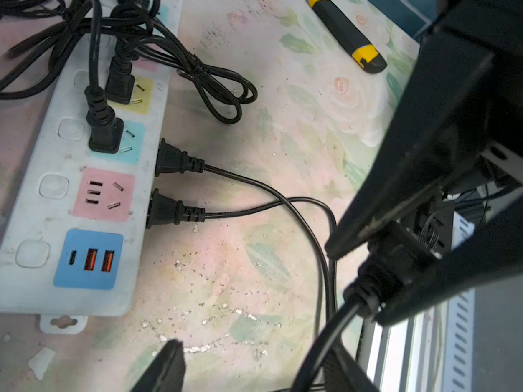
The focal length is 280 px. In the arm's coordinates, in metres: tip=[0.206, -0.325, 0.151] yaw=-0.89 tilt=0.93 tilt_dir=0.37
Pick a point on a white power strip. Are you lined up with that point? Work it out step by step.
White power strip: pixel (45, 218)
Where the gripper would land if lowered straight down: (187, 325)
Gap right in the picture ≈ -0.098 m
Gap up in the picture ≈ 0.060 m
Picture right, in the arm's axes = (cos(yaw), sin(yaw)) = (cos(-0.89), sin(-0.89)) = (0.629, -0.777)
Picture up, in the arm's axes = (-sin(yaw), cos(yaw)) = (0.777, 0.629)
Move = gap right · picture right + gap up · picture up = -0.098 · (0.629, -0.777) + 0.060 · (0.777, 0.629) = (-0.015, 0.114) m
New position = tip + move = (0.206, -0.325) + (-0.015, 0.114) = (0.191, -0.211) m
Length of the move = √((-0.015)² + 0.114²) = 0.115 m
Lined up (within 0.02 m)? 0.115 ≥ 0.02, so no
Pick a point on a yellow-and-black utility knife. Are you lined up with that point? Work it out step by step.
Yellow-and-black utility knife: pixel (344, 30)
Where the gripper would land if lowered straight down: (187, 325)
Gap right in the picture ≈ 0.185 m
Gap up in the picture ≈ 0.349 m
Picture right, in the arm's axes = (cos(yaw), sin(yaw)) = (cos(-0.89), sin(-0.89)) = (0.629, -0.777)
Picture up, in the arm's axes = (-sin(yaw), cos(yaw)) = (0.777, 0.629)
Move = gap right · picture right + gap up · picture up = 0.185 · (0.629, -0.777) + 0.349 · (0.777, 0.629) = (0.388, 0.076) m
New position = tip + move = (0.206, -0.325) + (0.388, 0.076) = (0.594, -0.249) m
Length of the move = √(0.388² + 0.076²) = 0.395 m
Lined up (within 0.02 m)? 0.395 ≥ 0.02, so no
